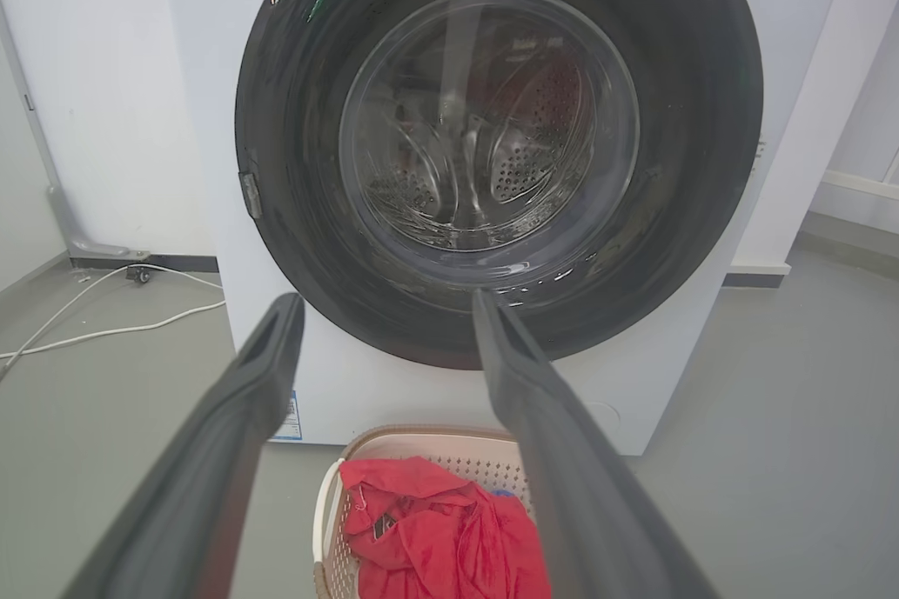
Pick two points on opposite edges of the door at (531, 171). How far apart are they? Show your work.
Actual size: about 49.2 cm
Endpoints: (238, 171), (750, 171)
Size in pixels = 750 - 238 = 512 px
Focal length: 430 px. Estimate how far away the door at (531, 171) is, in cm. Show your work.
Depth = focal length * actual size / size in pixels = 430 * 49.2 / 512 = 41.3 cm
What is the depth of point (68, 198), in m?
1.10
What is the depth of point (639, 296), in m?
0.46
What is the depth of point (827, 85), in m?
0.91
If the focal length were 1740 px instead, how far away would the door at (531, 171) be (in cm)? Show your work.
Depth = focal length * actual size / size in pixels = 1740 * 49.2 / 512 = 167.2 cm
